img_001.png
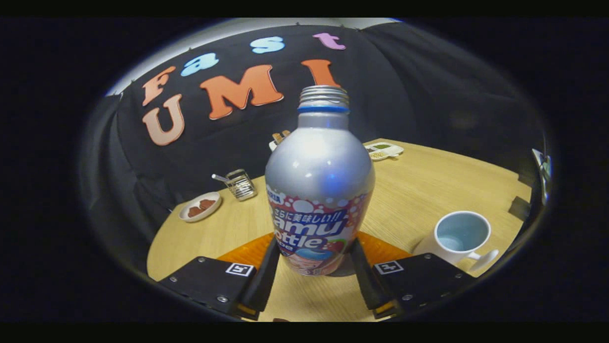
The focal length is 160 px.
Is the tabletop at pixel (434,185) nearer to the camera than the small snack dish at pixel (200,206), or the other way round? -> the tabletop
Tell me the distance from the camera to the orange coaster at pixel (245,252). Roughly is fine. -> 10 centimetres
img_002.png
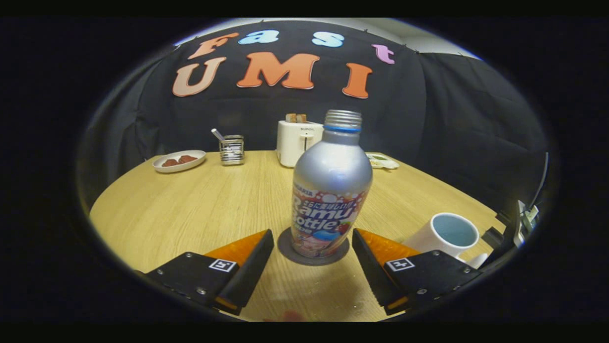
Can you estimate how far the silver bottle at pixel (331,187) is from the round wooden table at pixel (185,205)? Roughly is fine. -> 29 centimetres
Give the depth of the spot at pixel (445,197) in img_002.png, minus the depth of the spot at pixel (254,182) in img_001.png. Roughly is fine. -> -30 centimetres
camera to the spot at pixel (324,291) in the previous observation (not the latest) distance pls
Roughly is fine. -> 17 centimetres
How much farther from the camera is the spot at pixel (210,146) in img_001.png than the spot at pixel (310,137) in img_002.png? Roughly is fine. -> 27 centimetres
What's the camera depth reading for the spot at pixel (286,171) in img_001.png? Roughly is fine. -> 8 centimetres
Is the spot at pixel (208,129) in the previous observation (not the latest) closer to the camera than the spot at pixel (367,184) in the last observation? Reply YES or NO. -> NO
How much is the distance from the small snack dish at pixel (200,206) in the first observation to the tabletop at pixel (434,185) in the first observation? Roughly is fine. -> 77 centimetres
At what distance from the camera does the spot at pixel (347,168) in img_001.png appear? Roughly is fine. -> 8 centimetres
